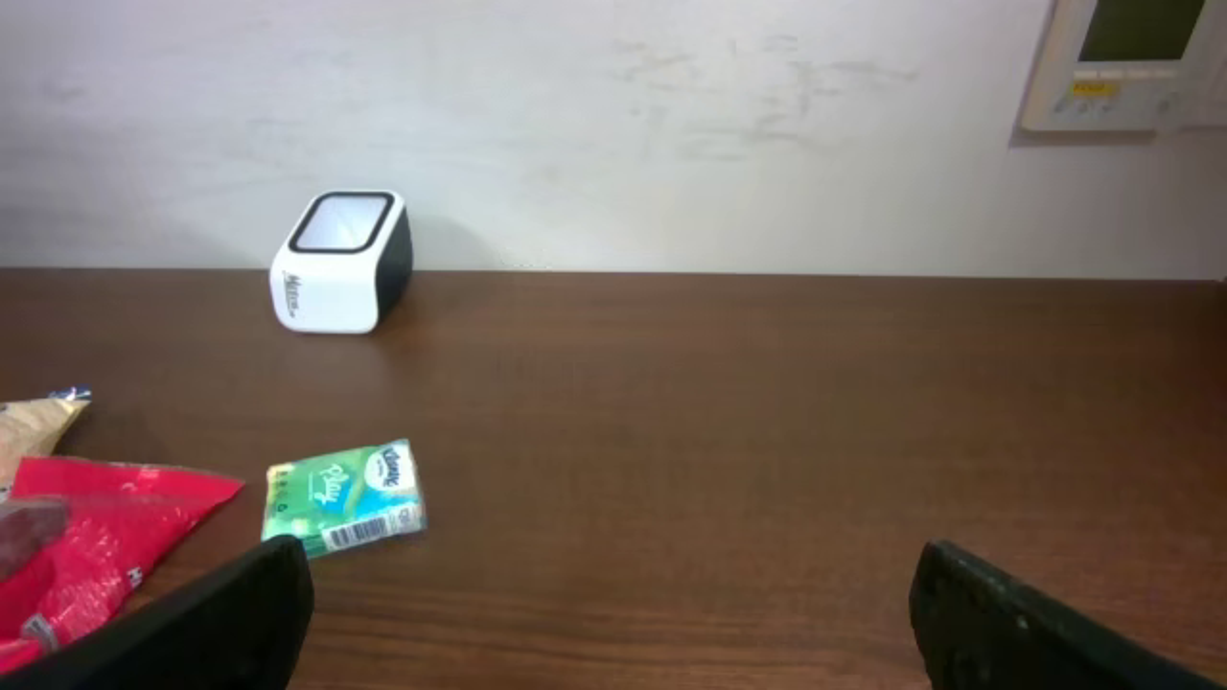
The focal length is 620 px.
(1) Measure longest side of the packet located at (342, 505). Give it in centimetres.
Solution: 7.4
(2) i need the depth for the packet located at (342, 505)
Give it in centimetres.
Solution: 31.1
